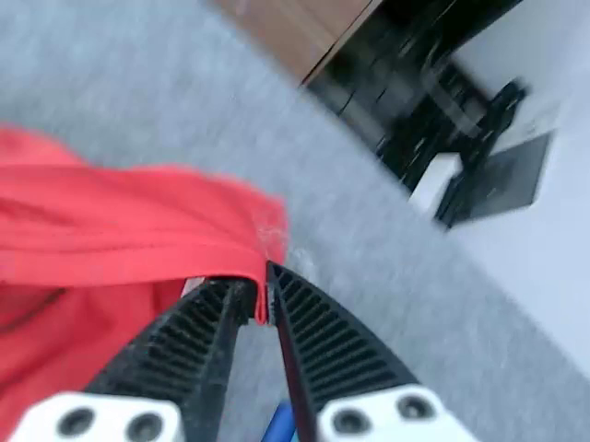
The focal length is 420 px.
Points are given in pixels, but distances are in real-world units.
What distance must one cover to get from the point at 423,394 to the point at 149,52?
0.296 m

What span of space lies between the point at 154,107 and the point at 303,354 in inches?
9.61

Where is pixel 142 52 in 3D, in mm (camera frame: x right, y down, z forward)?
(-105, -117, 297)

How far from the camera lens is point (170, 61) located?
0.997 ft

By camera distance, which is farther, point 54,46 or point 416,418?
point 54,46

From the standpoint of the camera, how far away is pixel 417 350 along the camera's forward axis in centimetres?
33.1

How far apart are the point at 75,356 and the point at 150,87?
0.594ft

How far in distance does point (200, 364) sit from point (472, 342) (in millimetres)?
324

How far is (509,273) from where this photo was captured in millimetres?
756

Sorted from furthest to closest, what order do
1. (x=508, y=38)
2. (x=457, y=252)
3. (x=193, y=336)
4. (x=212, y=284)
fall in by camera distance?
(x=508, y=38), (x=457, y=252), (x=212, y=284), (x=193, y=336)

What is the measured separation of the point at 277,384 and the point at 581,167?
0.836 metres

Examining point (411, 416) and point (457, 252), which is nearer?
point (411, 416)

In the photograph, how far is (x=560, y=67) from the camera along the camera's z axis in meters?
1.053

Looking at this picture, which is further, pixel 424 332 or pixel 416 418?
pixel 424 332

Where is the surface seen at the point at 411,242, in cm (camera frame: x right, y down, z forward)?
(10.2, 2.2, 35.2)

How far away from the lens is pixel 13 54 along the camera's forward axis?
0.864 feet

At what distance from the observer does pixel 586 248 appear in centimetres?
69.0

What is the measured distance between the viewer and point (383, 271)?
33.4 cm

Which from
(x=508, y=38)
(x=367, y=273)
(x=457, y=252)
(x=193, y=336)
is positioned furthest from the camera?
(x=508, y=38)

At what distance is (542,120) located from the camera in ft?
3.334

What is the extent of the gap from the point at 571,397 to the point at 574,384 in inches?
0.51

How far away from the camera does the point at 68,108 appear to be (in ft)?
0.882

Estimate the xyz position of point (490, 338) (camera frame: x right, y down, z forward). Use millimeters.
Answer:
(173, 105, 363)
